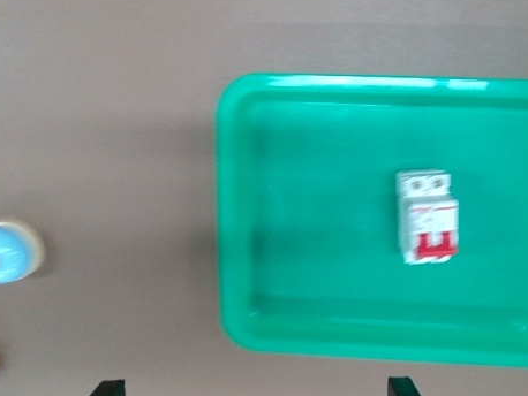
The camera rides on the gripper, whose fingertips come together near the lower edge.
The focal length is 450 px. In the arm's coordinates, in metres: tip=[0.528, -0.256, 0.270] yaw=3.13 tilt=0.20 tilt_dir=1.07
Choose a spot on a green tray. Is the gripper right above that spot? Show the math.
Green tray: at (318, 282)
Where the gripper would land: (298, 205)
Gap right in the picture ≈ 0.020 m
Gap up in the picture ≈ -0.079 m
Picture right, in the arm's axes = (cos(yaw), sin(yaw)) = (cos(3.13), sin(3.13)) = (-1.000, 0.012)
Picture up, in the arm's axes = (-sin(yaw), cos(yaw)) = (-0.012, -1.000)
Move = gap right × picture right + gap up × picture up = 0.020 × (-1.000, 0.012) + (-0.079) × (-0.012, -1.000) = (-0.019, 0.079) m
Target = tip + move = (0.528, -0.256) + (-0.019, 0.079) = (0.509, -0.177) m
Distance to move = √((-0.019)² + 0.079²) = 0.081 m
Lined up (within 0.02 m)? 0.081 ≥ 0.02, so no
